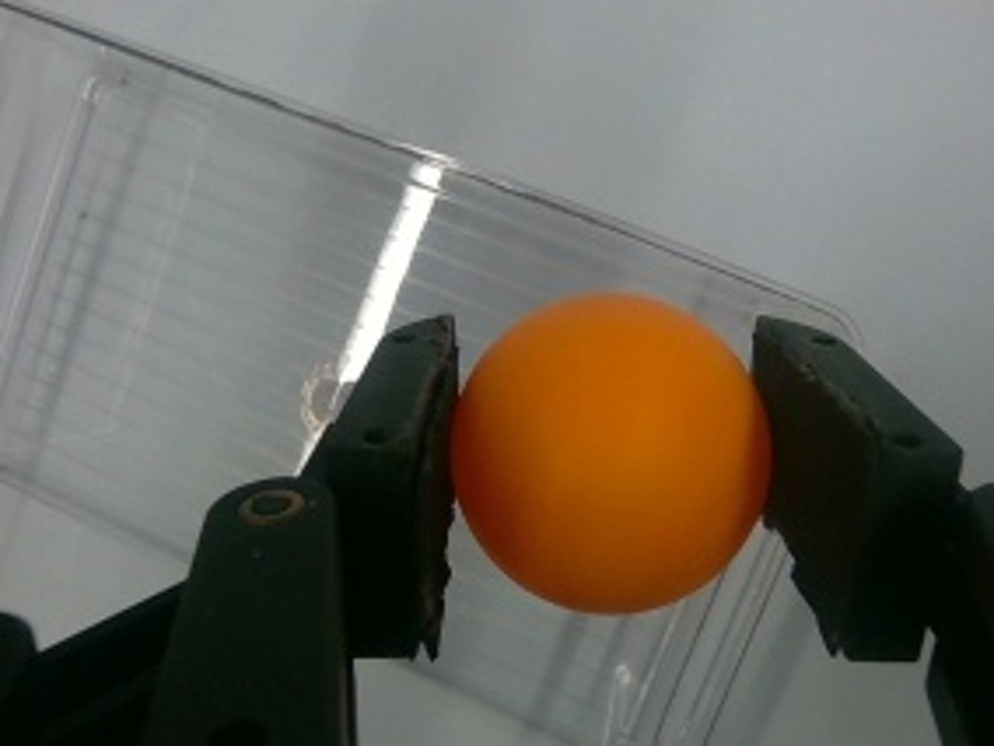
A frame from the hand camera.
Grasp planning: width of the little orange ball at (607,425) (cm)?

Roughly 3.3 centimetres.

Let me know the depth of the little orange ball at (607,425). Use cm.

Close to 7.3 centimetres.

